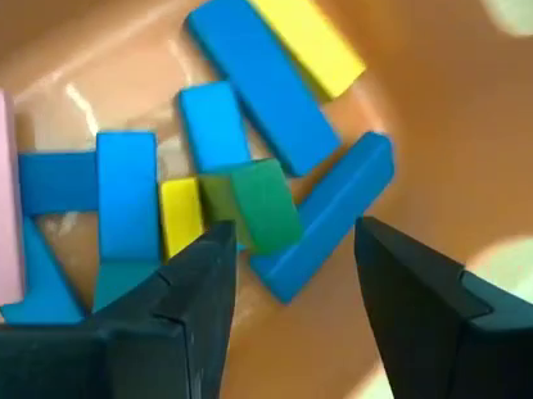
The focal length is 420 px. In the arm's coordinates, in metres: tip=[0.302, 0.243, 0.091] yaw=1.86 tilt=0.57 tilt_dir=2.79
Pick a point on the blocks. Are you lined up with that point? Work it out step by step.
Blocks: at (224, 181)
Where the gripper would land: (260, 239)
Error right in the picture ≈ -0.010 m
Error up in the picture ≈ 0.019 m
Picture right, in the arm's axes = (cos(yaw), sin(yaw)) = (cos(1.86), sin(1.86)) = (-0.285, 0.958)
Picture up, in the arm's axes = (-sin(yaw), cos(yaw)) = (-0.958, -0.285)
Move = error right × picture right + error up × picture up = -0.010 × (-0.285, 0.958) + 0.019 × (-0.958, -0.285) = (-0.015, -0.015) m
Target = tip + move = (0.302, 0.243) + (-0.015, -0.015) = (0.287, 0.228) m
Distance to move = √((-0.015)² + (-0.015)²) = 0.021 m
Lined up (within 0.02 m)? 0.021 ≥ 0.02, so no
